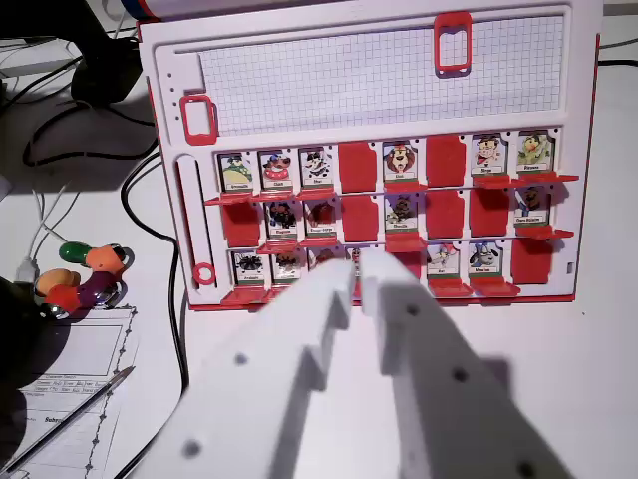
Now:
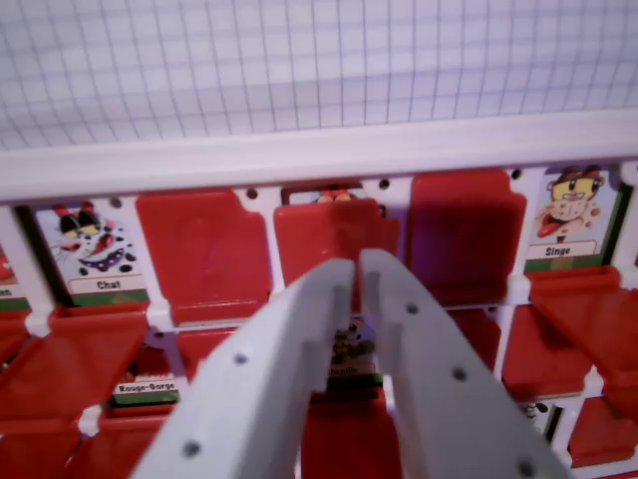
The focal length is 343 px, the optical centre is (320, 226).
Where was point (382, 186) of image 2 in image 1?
[416, 141]
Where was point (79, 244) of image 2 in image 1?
[311, 165]
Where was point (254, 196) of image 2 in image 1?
[373, 144]
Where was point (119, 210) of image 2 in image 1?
[330, 150]
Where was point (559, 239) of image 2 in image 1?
[486, 165]
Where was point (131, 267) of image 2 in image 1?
[326, 174]
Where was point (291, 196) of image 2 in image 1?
[385, 146]
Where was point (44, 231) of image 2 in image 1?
[301, 160]
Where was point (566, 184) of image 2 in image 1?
[484, 142]
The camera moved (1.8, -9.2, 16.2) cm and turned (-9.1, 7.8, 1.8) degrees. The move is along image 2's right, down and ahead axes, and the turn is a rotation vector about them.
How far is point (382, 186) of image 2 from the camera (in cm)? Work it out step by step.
Match in image 1: (416, 141)
Lens distortion: small
Without the rotation = (416, 141) rotated by (9.1, -7.8, -1.8) degrees = (367, 81)
Shift in y = 81 − 186 = -105 px
Pixels from centre = 81 − 226 = -145 px
Depth = (focal length × move down − pixels from centre × move ahead) ÷ shift = (343 × (-9.2) − (-145) × 16.2) ÷ (-105) = (-3155.6 − (-2349)) ÷ (-105) = -806.6 ÷ (-105) = 7.7 cm
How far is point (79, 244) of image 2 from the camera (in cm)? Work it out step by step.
Match in image 1: (311, 165)
Lens distortion: small
Without the rotation = (311, 165) rotated by (9.1, -7.8, -1.8) degrees = (259, 106)
Shift in x = 259 − 79 = 180 px
Pixels from centre = 259 − 320 = -61 px
Depth = (focal length × move right − pixels from centre × move ahead) ÷ shift = (343 × 1.8 − (-61) × 16.2) ÷ 180 = (617.4 − (-988.2)) ÷ 180 = 1605.6 ÷ 180 = 8.9 cm
